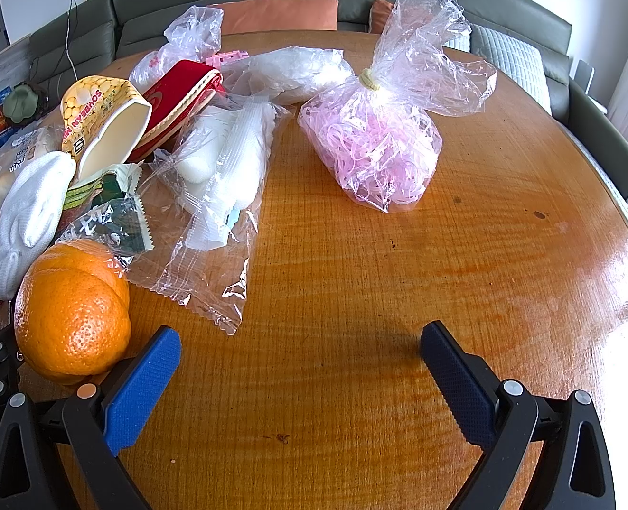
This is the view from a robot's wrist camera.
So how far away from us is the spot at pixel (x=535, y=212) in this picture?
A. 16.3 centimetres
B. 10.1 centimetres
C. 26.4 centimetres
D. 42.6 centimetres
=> A.
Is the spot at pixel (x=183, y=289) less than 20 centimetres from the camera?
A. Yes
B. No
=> A.
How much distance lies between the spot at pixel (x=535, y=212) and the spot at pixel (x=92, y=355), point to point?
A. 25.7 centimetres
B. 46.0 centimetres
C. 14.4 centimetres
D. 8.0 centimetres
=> A.
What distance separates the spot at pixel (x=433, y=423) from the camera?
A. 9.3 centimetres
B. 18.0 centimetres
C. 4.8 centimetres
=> A.
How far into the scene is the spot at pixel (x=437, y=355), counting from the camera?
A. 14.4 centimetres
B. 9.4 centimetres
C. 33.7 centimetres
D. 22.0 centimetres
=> B.
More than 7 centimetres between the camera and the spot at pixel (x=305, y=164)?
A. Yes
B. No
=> A.
